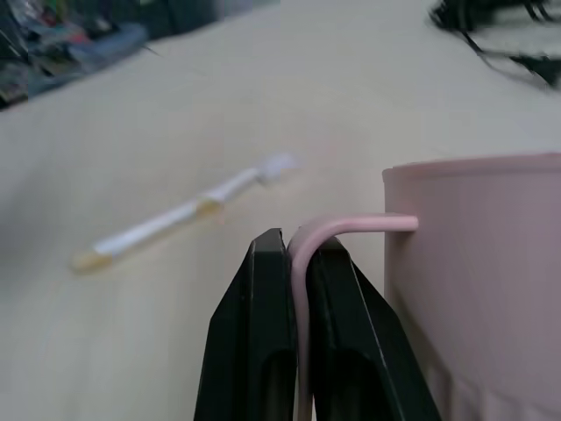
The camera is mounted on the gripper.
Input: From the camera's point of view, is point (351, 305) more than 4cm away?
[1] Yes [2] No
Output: [1] Yes
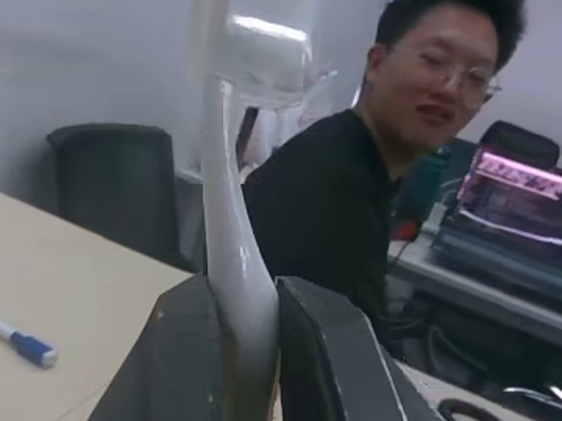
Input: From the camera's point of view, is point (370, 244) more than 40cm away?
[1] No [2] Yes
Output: [2] Yes
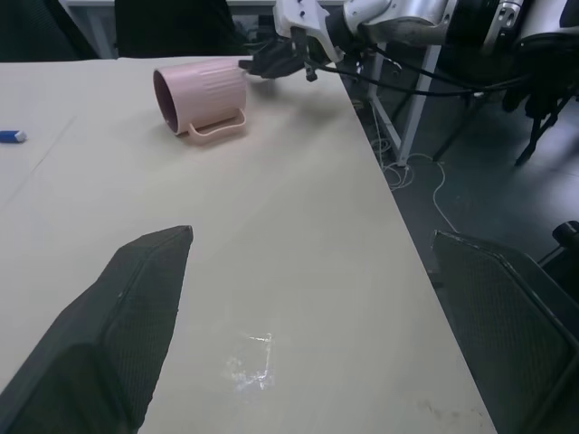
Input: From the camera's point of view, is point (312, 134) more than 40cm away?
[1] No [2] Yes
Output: [2] Yes
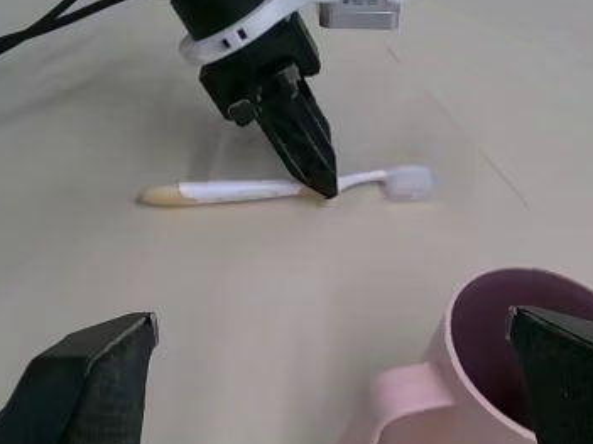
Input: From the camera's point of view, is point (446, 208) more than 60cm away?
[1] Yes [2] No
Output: [2] No
